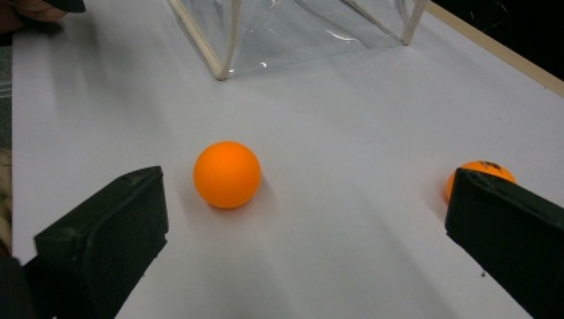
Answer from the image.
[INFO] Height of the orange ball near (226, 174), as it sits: 3.6cm
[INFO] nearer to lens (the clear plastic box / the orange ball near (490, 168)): The orange ball
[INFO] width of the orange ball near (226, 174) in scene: 3.8cm
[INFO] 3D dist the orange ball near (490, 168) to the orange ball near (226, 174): 16.5cm
